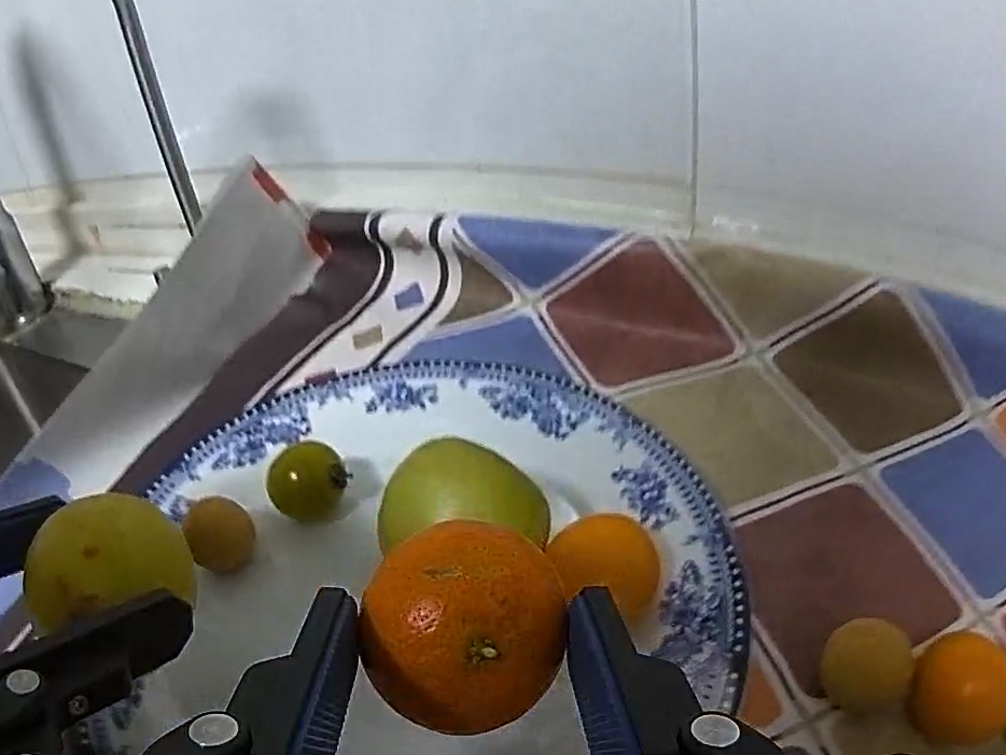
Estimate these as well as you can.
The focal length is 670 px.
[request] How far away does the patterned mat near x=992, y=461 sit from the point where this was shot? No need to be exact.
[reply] 209 mm
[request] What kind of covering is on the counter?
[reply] A multicoloured diamond-patterned covering
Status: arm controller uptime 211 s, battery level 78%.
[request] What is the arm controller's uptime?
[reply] The arm controller's uptime is 211 s.
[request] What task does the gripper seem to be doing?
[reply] Moving fruit to or from a plate
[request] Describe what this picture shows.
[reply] A gripper holds an orange citrus fruit above a blue-and-white plate with several small round fruits, on a patterned counter covering next to a sink.
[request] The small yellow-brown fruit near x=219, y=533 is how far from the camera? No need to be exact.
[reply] 215 mm
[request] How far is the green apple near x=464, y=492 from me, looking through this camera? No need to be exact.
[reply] 178 mm
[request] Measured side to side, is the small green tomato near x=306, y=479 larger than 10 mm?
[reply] yes
